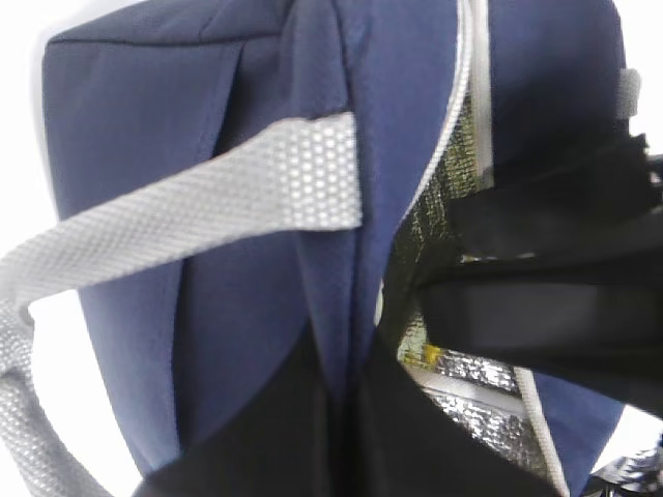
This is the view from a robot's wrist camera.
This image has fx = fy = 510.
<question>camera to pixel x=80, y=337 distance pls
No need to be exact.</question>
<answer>Approximately 0.27 meters.</answer>
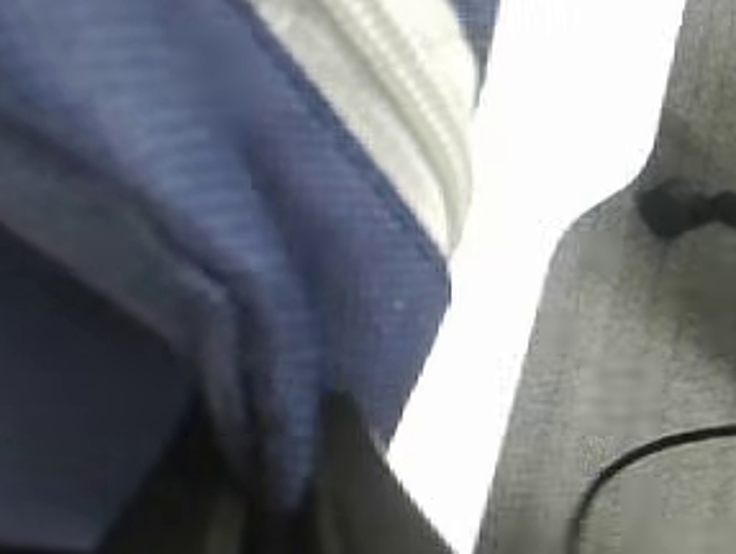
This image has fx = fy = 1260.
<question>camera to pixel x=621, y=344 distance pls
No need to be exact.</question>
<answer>Approximately 1.26 meters.</answer>
